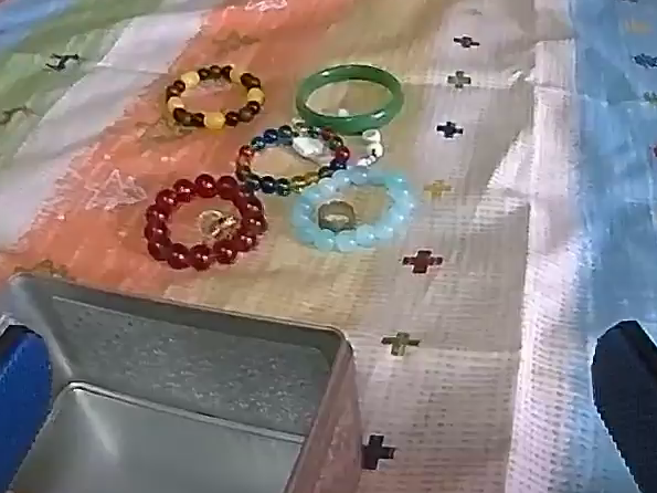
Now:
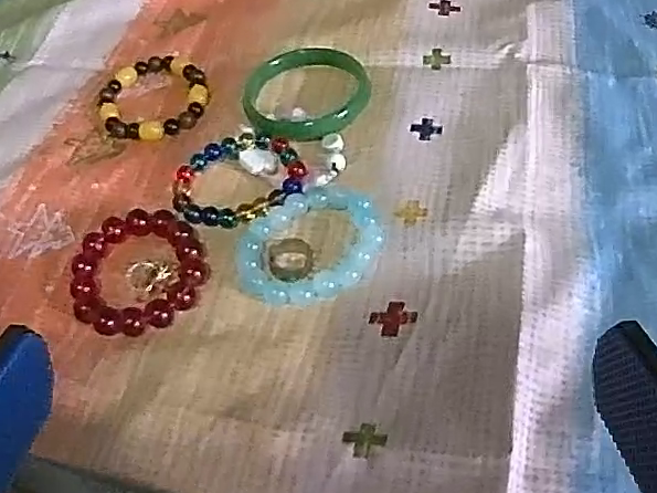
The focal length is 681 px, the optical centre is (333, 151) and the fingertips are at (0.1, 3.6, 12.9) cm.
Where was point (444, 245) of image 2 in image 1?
[464, 212]
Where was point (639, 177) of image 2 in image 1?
[625, 173]
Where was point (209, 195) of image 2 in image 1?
[267, 168]
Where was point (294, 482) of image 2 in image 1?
[341, 376]
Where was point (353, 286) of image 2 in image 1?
[390, 238]
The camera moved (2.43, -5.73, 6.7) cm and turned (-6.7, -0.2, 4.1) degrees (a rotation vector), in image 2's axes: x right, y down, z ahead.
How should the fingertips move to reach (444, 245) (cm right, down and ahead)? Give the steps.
In image 1: (464, 212)
Lens distortion: small
Corrected for the turn = (464, 212) rotated by (6.7, 0.2, -4.1) degrees = (467, 123)
Parallax in y = 123 − 245 = -122 px
Pixels from centre = 123 − 151 = -28 px
Depth = (focal length × move down − pixels from centre × move ahead) / parallax = (681 × (-5.73) − (-28) × 6.7) / (-122) = (-3902.13 − (-187.6)) / (-122) = -3714.53 / (-122) = 30.4 cm
Right of the camera = (x − centre x) × depth / focal length = (444 − 333) × 30.4 / 681 = 5.0 cm
Down from the camera = (y − centre y) × depth / focal length = (245 − 151) × 30.4 / 681 = 4.2 cm
From the fingertips = (right, down, depth) − fingertips = (5.0, 4.2, 30.4) − (0.1, 3.6, 12.9) = (4.9, 0.6, 17.5) cm
Between the fingers? no
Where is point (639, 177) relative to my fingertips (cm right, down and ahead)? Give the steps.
In image 1: (625, 173)
Lens distortion: significant, but it mostly cancels in the depth
Corrected for the turn = (625, 173) rotated by (6.7, 0.2, -4.1) degrees = (627, 72)
Parallax in y = 72 − 177 = -105 px
Pixels from centre = 72 − 151 = -79 px
Depth = (focal length × move down − pixels from centre × move ahead) / parallax = (681 × (-5.73) − (-79) × 6.7) / (-105) = (-3902.13 − (-529.3)) / (-105) = -3372.83 / (-105) = 32.1 cm
Right of the camera ≈ 15.6 cm
Down from the camera ≈ 1.3 cm
From the fingertips = (right, down, depth) − fingertips = (15.6, 1.3, 32.1) − (0.1, 3.6, 12.9) = (15.5, -2.3, 19.2) cm
Between the fingers? no
